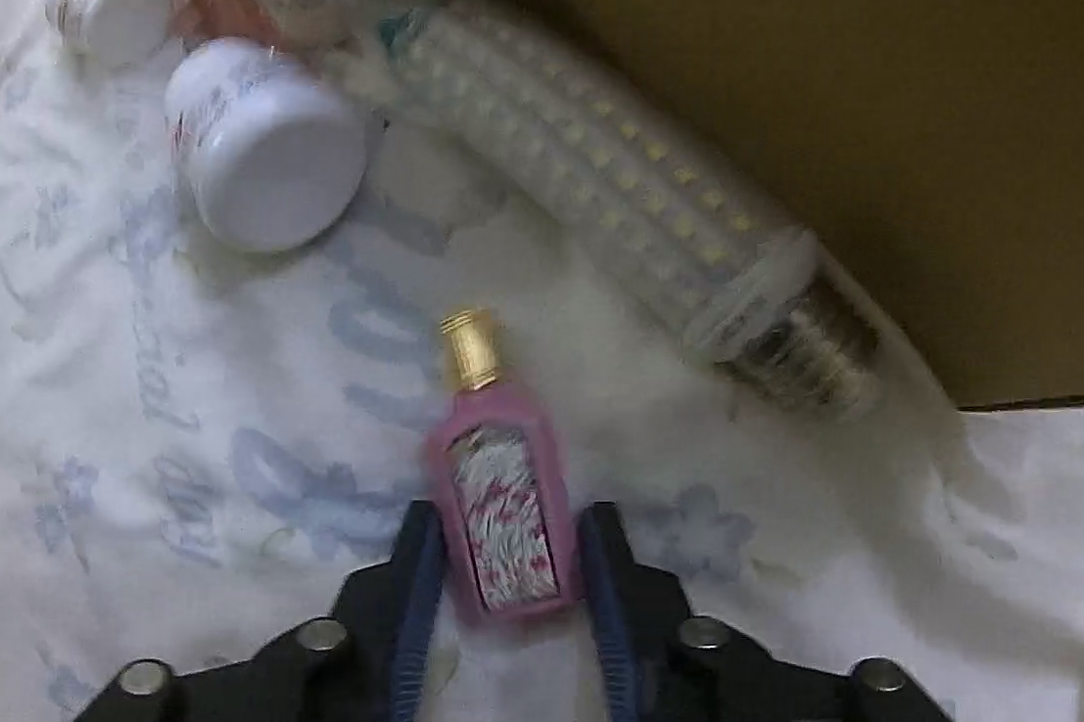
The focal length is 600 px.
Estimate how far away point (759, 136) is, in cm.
9.6
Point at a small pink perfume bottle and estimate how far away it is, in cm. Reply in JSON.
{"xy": [493, 458], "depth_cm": 10.9}
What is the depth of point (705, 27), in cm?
8.2
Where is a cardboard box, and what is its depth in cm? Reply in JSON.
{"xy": [976, 131], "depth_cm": 5.4}
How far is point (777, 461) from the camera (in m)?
0.113
